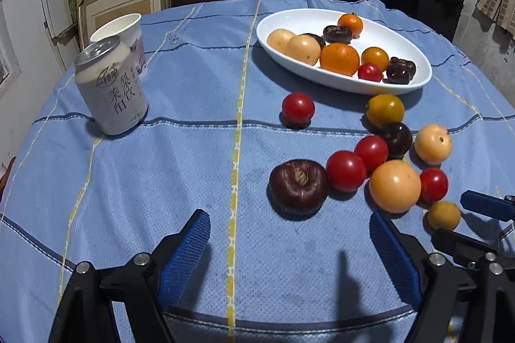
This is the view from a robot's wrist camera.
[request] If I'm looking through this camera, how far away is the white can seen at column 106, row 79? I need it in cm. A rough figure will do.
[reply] Roughly 14 cm
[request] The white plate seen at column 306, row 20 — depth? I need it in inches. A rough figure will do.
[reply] Roughly 14 in
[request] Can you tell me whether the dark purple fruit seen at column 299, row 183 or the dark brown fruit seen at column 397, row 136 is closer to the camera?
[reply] The dark purple fruit
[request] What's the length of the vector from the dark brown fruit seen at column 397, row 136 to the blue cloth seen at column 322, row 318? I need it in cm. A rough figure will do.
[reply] Roughly 15 cm
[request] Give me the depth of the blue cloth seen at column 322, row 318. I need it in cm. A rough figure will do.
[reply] Roughly 12 cm
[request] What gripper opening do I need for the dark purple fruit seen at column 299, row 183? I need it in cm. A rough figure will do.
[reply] Roughly 4 cm
